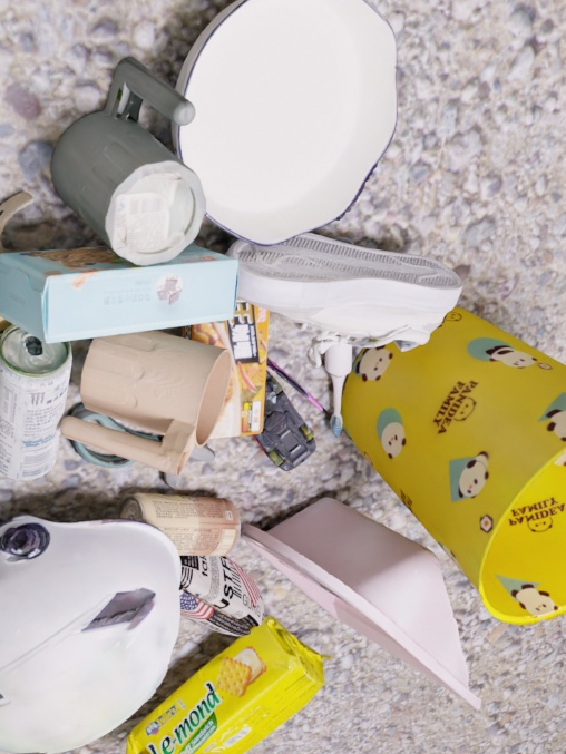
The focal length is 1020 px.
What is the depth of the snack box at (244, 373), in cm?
89.8
